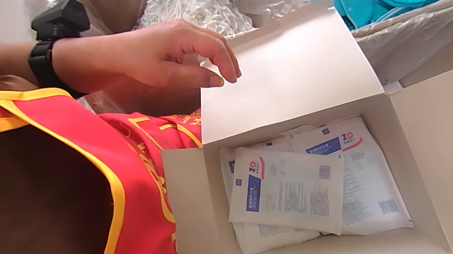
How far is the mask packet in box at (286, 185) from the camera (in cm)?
40.0
